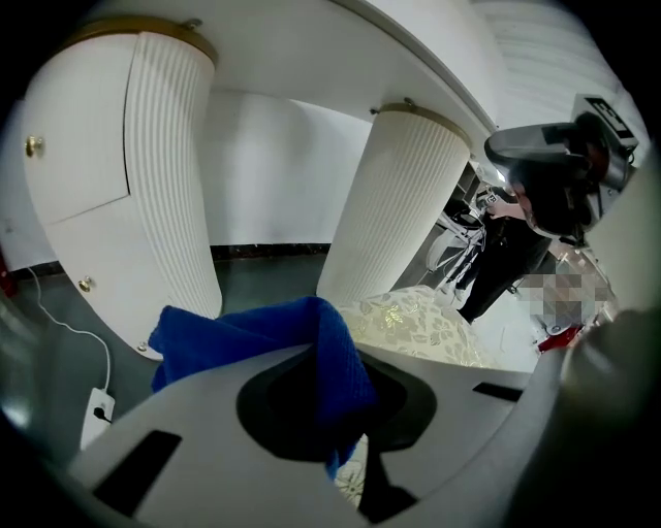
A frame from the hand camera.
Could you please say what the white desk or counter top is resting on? It is resting on pedestals with ribbed white sides.
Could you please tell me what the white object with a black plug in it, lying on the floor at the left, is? It is a power strip with a white cord.
What's the depth to the fluted pedestal @ (399, 206)? Use a full sentence. The z-distance from the camera to the fluted pedestal @ (399, 206) is 0.351m.
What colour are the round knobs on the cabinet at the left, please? The knobs are gold.
